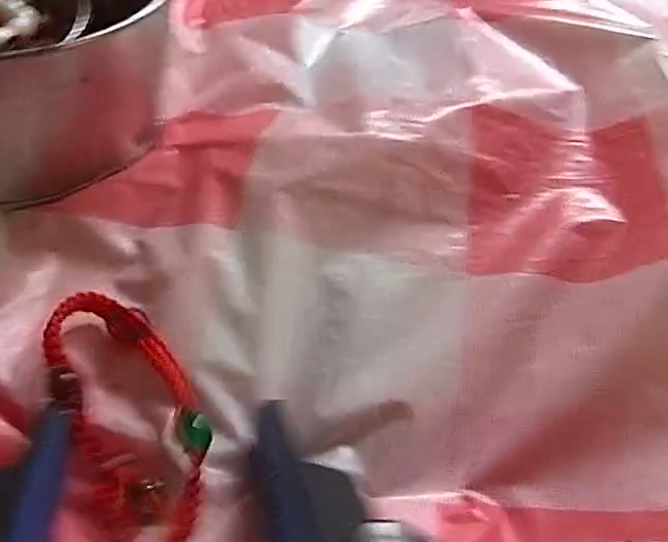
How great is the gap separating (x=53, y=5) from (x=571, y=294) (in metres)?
0.162

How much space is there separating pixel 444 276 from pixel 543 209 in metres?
0.036

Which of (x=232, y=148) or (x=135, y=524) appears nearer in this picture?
(x=135, y=524)

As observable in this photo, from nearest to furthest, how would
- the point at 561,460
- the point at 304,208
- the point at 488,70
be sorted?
the point at 561,460 < the point at 304,208 < the point at 488,70

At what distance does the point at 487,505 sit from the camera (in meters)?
0.113

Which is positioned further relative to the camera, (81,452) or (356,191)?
(356,191)

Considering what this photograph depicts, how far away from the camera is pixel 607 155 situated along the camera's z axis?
164 millimetres

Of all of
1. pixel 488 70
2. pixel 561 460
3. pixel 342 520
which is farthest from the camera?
pixel 488 70

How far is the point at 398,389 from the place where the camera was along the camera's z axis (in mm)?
129

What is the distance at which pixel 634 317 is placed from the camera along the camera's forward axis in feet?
0.439

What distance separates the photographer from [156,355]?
0.124 meters

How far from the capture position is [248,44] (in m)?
0.207

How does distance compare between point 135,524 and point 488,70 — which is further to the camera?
point 488,70

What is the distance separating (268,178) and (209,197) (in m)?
0.016

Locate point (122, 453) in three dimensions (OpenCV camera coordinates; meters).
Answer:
(-0.039, 0.035, 0.111)

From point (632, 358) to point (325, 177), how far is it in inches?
3.37

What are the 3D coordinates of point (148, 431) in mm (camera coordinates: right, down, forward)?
(-35, 31, 116)

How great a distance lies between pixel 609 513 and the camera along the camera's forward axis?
11.1cm

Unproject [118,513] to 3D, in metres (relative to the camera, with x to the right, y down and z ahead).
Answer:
(-0.036, 0.044, 0.102)

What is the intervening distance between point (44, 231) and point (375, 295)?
0.082 meters

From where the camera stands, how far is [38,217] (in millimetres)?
147

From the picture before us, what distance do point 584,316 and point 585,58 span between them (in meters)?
0.095

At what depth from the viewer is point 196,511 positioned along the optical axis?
10.5 centimetres
